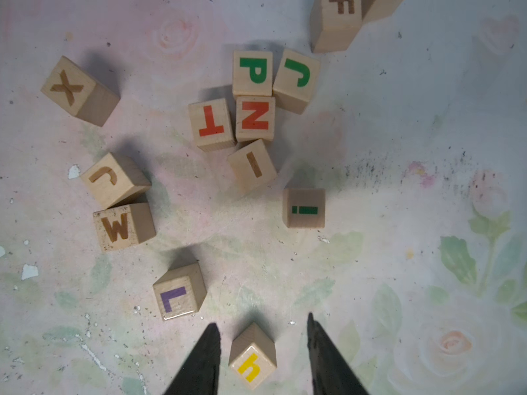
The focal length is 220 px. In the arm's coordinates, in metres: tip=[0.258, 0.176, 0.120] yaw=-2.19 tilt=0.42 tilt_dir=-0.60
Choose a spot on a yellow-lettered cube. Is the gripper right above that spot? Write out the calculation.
Yellow-lettered cube: pixel (252, 358)
Where the gripper would land: (259, 256)
Gap right in the picture ≈ -0.005 m
Gap up in the picture ≈ -0.070 m
Picture right, in the arm's axes = (cos(yaw), sin(yaw)) = (cos(-2.19), sin(-2.19)) = (-0.580, -0.814)
Picture up, in the arm's axes = (-sin(yaw), cos(yaw)) = (0.814, -0.580)
Move = gap right × picture right + gap up × picture up = -0.005 × (-0.580, -0.814) + (-0.070) × (0.814, -0.580) = (-0.054, 0.045) m
Target = tip + move = (0.258, 0.176) + (-0.054, 0.045) = (0.204, 0.221) m
Distance to move = √((-0.054)² + 0.045²) = 0.070 m
Lined up (within 0.02 m)? 0.070 ≥ 0.02, so no
